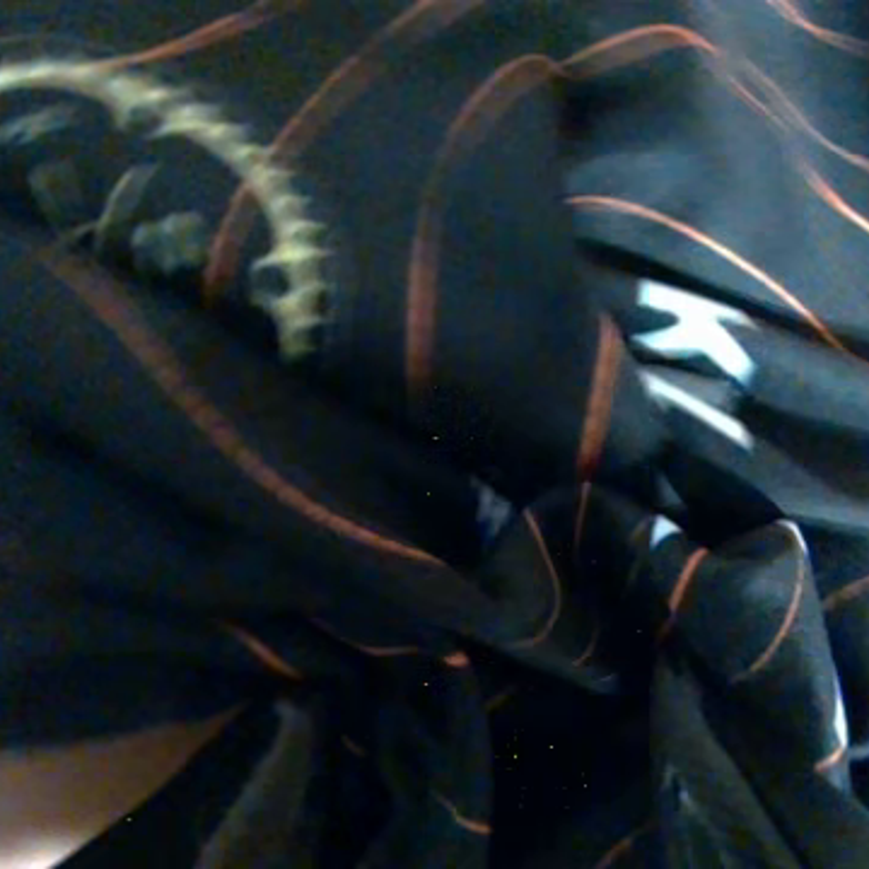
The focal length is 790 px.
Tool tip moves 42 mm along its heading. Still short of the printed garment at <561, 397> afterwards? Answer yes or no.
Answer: no
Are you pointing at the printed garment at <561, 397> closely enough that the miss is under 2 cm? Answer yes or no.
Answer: no
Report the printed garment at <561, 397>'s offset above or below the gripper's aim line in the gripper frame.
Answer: up: 35 mm
